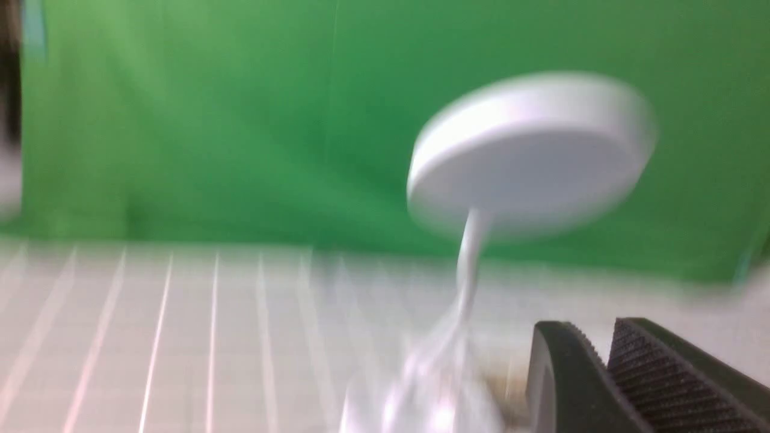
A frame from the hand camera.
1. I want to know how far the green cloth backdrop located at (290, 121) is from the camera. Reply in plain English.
I'd estimate 0.628 m.
